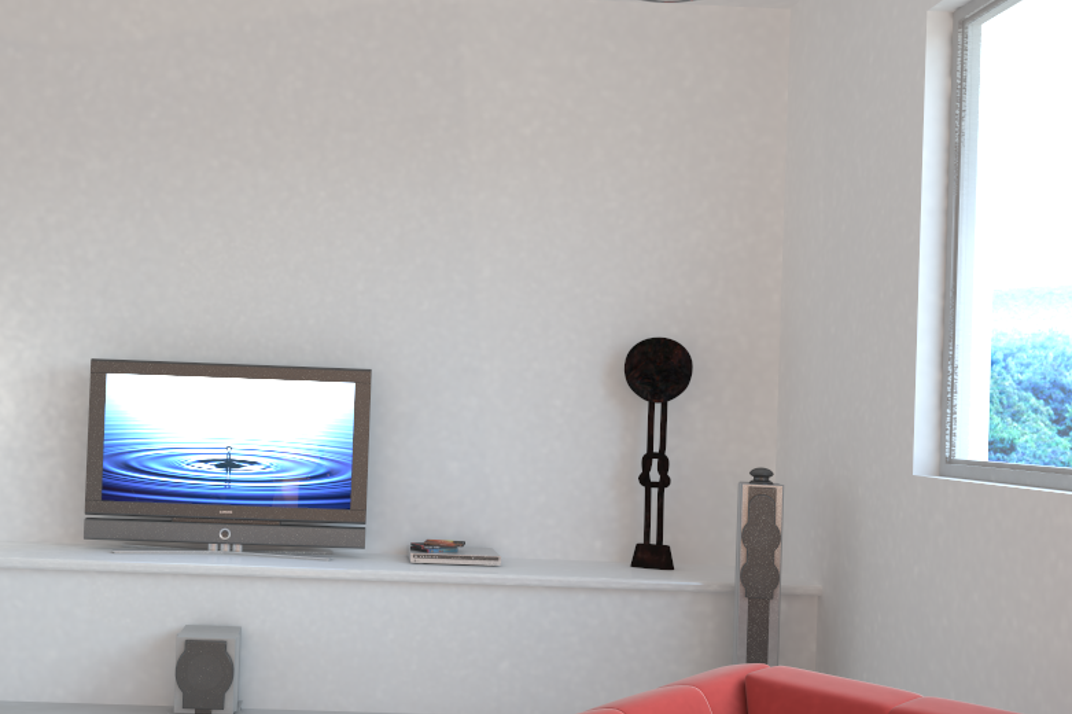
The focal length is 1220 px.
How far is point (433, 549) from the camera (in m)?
5.899
